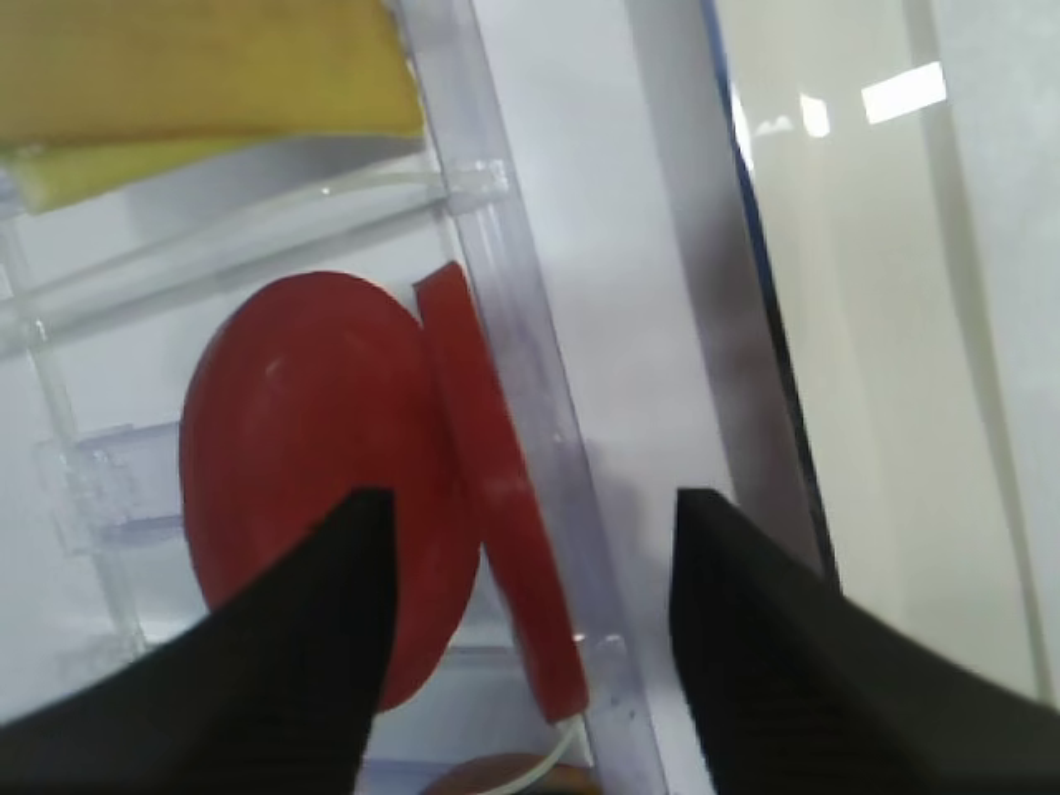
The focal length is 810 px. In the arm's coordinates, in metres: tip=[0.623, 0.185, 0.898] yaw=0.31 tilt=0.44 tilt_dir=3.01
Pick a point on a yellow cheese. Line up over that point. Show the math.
Yellow cheese: at (93, 70)
Going straight down, the gripper lands at: (655, 428)
Error right in the picture ≈ -0.075 m
Error up in the picture ≈ 0.071 m
Picture right, in the arm's axes = (cos(yaw), sin(yaw)) = (cos(0.31), sin(0.31)) = (0.952, 0.305)
Picture up, in the arm's axes = (-sin(yaw), cos(yaw)) = (-0.305, 0.952)
Move = error right * picture right + error up * picture up = -0.075 * (0.952, 0.305) + 0.071 * (-0.305, 0.952) = (-0.093, 0.045) m
New position = tip + move = (0.623, 0.185) + (-0.093, 0.045) = (0.530, 0.230) m
Length of the move = sqrt((-0.093)^2 + 0.045^2) = 0.103 m
Already lined up (within 0.02 m)? 0.103 >= 0.02, so no
